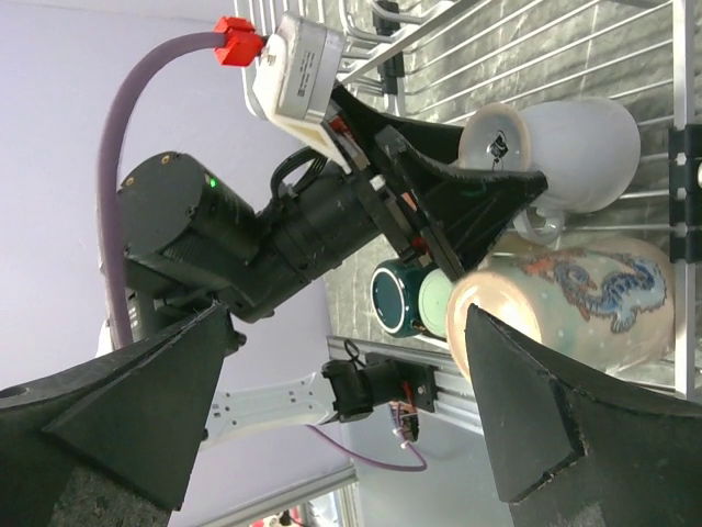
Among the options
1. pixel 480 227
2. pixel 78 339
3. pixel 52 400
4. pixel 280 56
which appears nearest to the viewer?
pixel 52 400

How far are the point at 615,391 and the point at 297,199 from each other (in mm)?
211

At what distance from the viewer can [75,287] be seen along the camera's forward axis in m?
0.771

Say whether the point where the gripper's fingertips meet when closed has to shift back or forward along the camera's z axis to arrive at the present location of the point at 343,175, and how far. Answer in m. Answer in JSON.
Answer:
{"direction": "forward", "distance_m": 0.095}

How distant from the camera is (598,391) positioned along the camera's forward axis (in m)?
0.076

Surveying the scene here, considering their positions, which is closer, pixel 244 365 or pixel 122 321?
pixel 122 321

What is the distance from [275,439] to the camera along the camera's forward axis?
90.3cm

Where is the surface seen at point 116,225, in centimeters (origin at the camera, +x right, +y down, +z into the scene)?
(-11.5, -1.7, 20.2)

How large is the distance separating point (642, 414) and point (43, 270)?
2.997 feet

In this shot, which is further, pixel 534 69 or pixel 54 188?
pixel 54 188

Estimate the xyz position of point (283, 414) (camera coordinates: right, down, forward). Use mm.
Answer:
(-102, 205, 578)

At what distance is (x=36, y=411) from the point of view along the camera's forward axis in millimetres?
63

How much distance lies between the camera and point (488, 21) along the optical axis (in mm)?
450

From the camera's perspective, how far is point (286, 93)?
198 millimetres

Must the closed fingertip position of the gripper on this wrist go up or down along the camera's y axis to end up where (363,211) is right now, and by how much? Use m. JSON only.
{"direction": "up", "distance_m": 0.048}

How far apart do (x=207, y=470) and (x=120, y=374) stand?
88.5 cm

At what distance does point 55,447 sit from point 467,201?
221mm

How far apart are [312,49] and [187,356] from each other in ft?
0.478

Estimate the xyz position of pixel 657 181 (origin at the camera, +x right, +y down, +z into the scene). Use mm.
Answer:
(226, -61, 325)

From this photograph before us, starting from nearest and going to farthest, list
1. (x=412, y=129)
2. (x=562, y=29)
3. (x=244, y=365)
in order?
(x=412, y=129) → (x=562, y=29) → (x=244, y=365)

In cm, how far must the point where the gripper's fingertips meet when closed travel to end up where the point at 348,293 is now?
70.5

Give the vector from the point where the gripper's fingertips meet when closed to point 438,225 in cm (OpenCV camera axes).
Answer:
(4.9, -3.8, 9.1)

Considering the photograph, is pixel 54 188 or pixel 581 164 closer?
pixel 581 164

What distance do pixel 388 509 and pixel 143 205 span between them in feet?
2.637

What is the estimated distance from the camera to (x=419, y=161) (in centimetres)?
23.0

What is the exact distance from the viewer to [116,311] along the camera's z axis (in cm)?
20.8

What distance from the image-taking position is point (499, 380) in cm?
11.0
